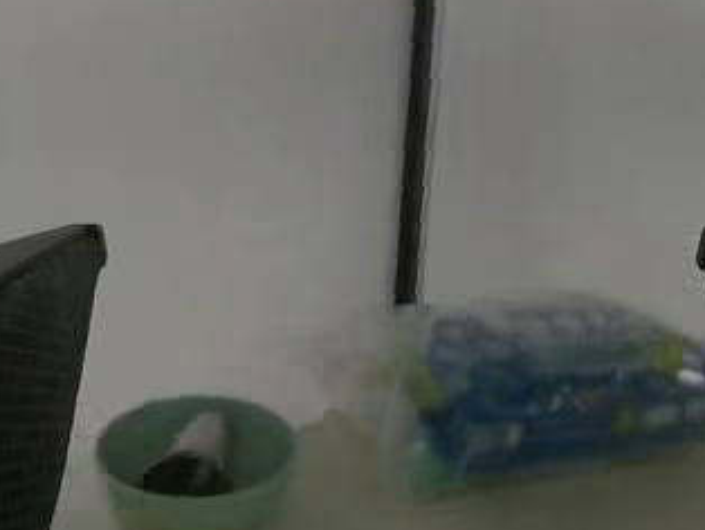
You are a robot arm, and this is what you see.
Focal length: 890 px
As far as I can tell, the blue-printed bag at <562, 382> is 671 millimetres from the camera.
As far as I can tell, the spot at <429, 439> is 638 millimetres from the camera.
As far as I can tell, the spot at <416, 113> is 952 millimetres from the camera.
As far as I can tell, the spot at <232, 434> is 638 millimetres from the camera.
As far as I can tell, the spot at <389, 52> is 914 millimetres from the camera.
As far as I can tell, the spot at <429, 218> is 1022 millimetres from the camera.
From the spot at <232, 434> to the blue-printed bag at <562, 382> it is 244 millimetres.
As far as I can tell, the spot at <93, 252> is 100 millimetres from the camera.
